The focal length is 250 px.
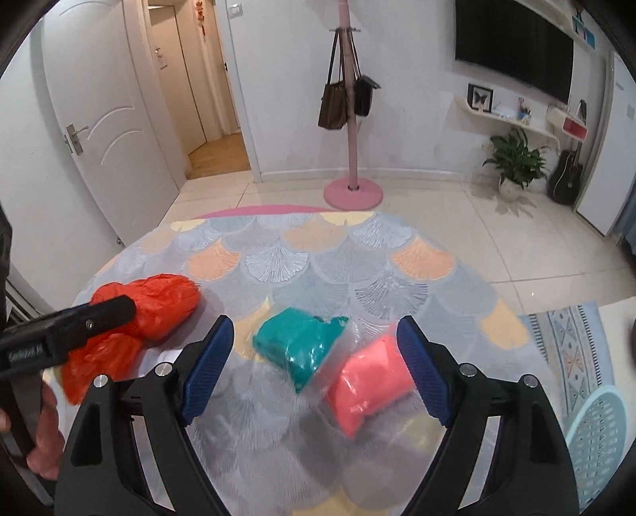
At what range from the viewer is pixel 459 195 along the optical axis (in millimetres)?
1415

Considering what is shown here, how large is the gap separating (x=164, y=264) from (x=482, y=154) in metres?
1.869

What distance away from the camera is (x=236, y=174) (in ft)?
6.057

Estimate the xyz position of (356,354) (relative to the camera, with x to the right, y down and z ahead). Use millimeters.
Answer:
(23, 56, 134)

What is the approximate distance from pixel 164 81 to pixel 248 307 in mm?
2835

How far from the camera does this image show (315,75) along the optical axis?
1.110 m

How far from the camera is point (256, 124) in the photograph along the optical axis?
1.369m

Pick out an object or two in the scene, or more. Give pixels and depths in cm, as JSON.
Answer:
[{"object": "patterned tabletop", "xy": [342, 254], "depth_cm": 20.7}]

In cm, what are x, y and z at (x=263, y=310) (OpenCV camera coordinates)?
(-4.2, 4.0, 18.2)

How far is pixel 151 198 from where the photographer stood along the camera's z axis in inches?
56.56

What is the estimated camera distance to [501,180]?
4.343ft

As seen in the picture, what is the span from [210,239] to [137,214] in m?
1.550

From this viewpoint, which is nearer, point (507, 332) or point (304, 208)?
point (507, 332)

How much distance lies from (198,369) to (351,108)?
1.265 m

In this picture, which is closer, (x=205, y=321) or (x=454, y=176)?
(x=205, y=321)

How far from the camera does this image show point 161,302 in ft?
0.474

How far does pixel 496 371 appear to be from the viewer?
0.409 feet
